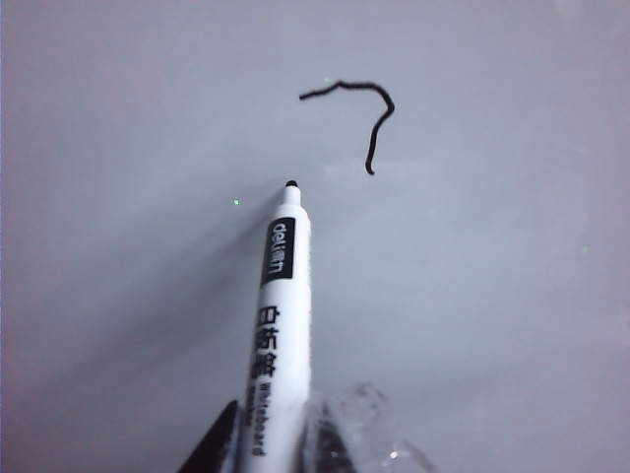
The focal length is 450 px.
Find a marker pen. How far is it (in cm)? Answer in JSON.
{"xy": [279, 379], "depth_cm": 9.5}
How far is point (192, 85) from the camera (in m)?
0.166
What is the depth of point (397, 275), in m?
0.177
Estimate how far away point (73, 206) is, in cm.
19.9
